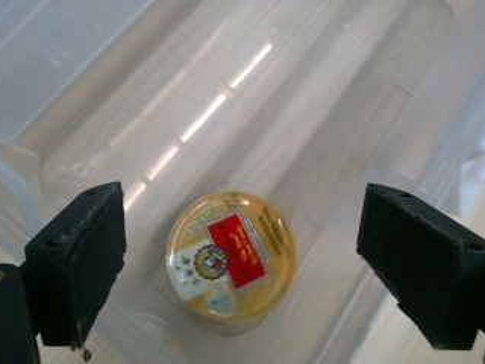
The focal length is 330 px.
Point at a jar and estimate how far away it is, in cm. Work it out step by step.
Location: (231, 258)
Edges: (183, 211), (275, 302)
Size in the image = sqrt((275 - 183)**2 + (302 - 211)**2) = 129 px
Real size ~ 7.0 cm
Distance = focal length * real size / size in the image = 330 * 7.0 / 129 = 17.9 cm
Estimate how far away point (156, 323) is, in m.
0.193
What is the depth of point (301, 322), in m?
0.195
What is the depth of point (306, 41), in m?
0.248
